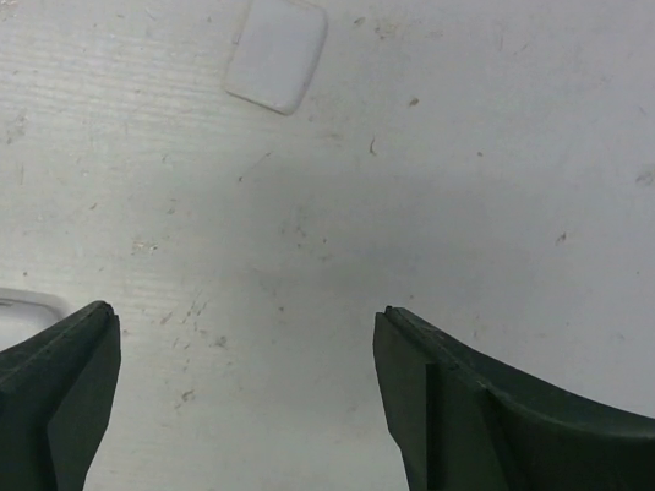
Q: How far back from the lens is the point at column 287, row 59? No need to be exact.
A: Roughly 0.25 meters.
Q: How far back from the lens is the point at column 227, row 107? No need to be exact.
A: Roughly 0.25 meters.
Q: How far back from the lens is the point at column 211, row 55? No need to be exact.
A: Roughly 0.24 meters.
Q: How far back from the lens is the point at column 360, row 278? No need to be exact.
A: Roughly 0.27 meters.
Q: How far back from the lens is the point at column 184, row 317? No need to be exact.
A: Roughly 0.26 meters.
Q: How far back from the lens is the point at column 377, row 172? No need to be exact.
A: Roughly 0.27 meters.
